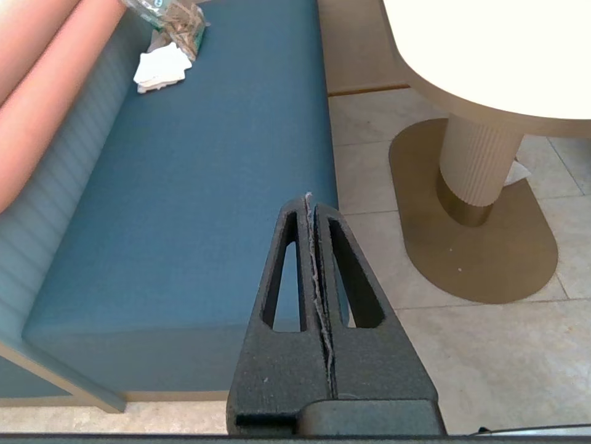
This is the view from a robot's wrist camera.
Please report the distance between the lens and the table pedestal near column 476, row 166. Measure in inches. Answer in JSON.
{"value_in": 44.2}

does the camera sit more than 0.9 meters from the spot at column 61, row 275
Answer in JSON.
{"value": false}

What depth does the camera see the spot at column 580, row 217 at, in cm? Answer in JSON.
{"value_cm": 128.6}

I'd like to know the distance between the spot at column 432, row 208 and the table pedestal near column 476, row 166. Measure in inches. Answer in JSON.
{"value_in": 10.9}

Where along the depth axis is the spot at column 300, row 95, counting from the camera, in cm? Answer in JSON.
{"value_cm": 92.7}

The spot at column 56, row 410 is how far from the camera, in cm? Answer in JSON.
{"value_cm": 98.2}

